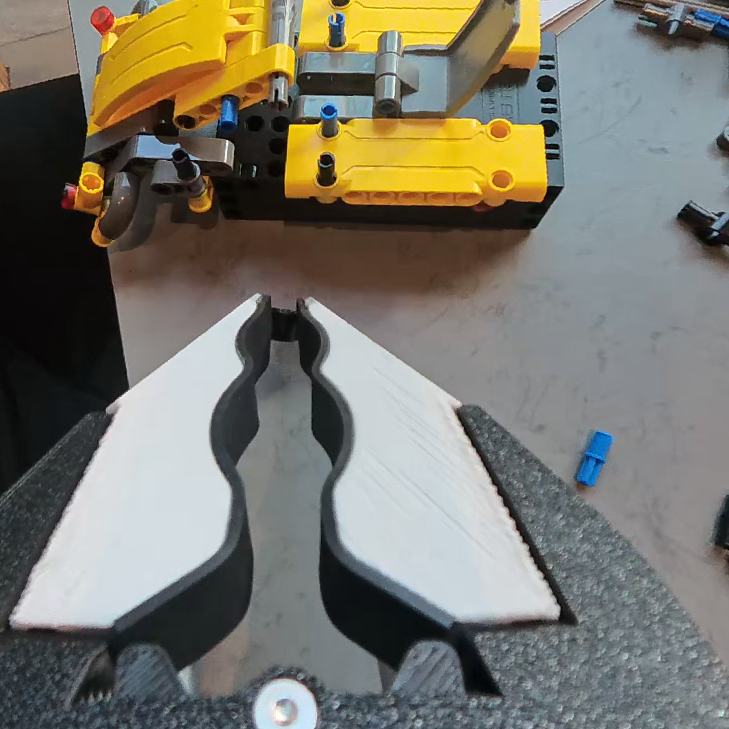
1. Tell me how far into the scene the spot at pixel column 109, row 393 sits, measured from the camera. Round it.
Roughly 32 cm
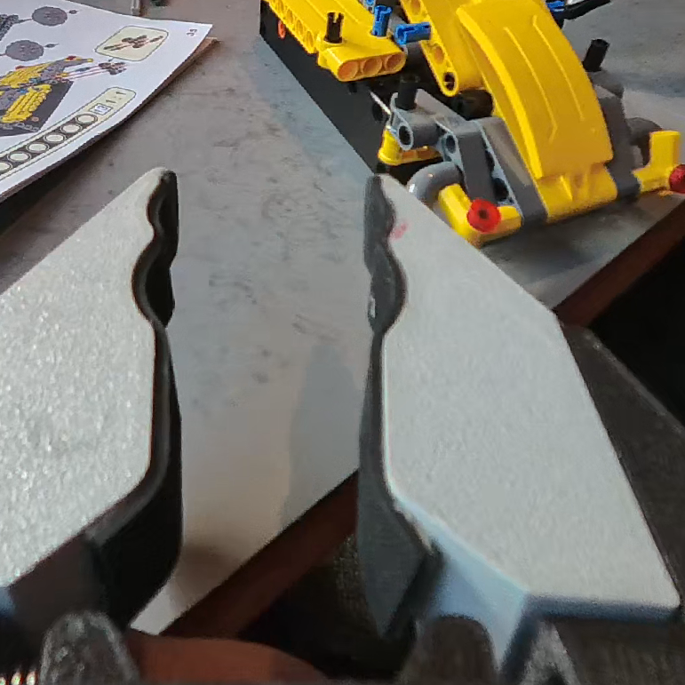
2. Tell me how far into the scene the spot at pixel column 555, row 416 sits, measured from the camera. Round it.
Roughly 9 cm
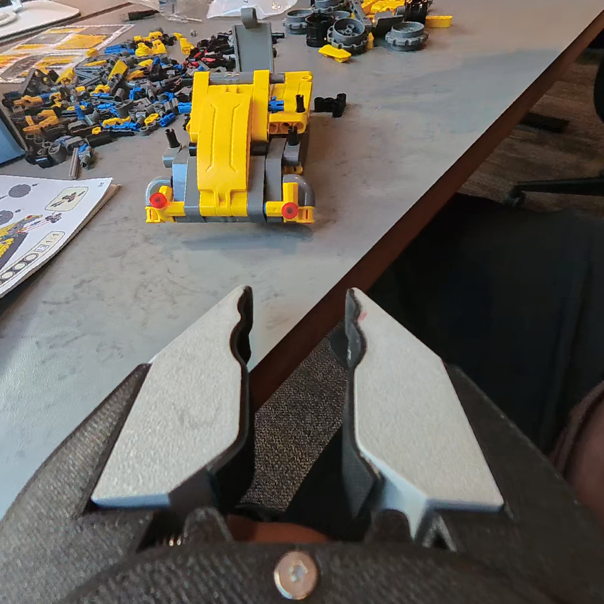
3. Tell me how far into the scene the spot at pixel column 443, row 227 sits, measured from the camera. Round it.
Roughly 32 cm
